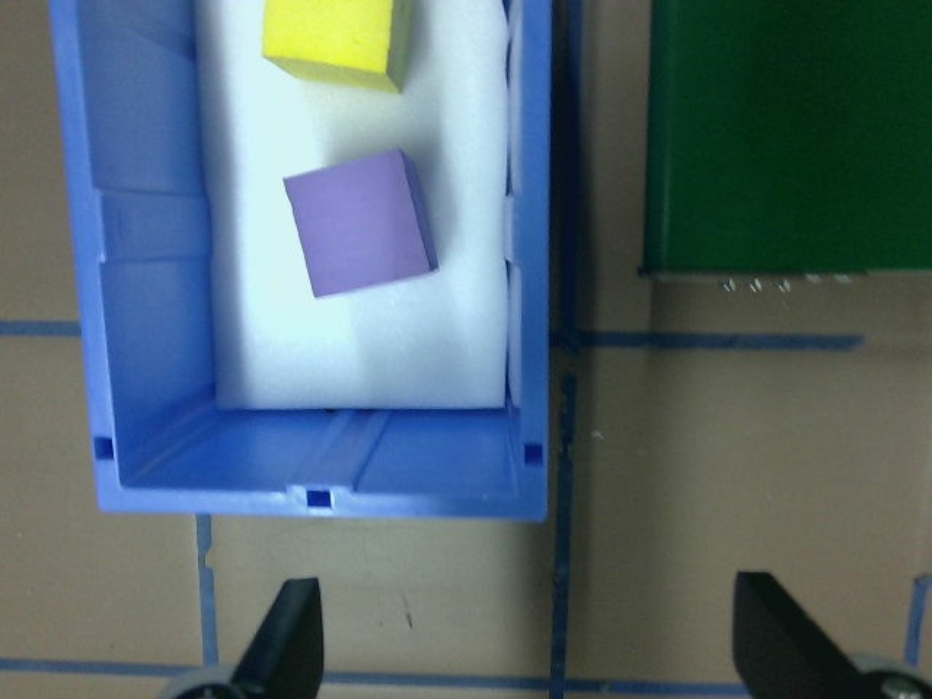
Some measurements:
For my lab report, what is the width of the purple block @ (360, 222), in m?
approx. 0.060 meters
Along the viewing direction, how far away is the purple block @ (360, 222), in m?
approx. 0.326 meters
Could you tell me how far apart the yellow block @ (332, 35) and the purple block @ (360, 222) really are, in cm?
approx. 8.6 centimeters
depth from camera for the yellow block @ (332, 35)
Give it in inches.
approx. 12.3 inches
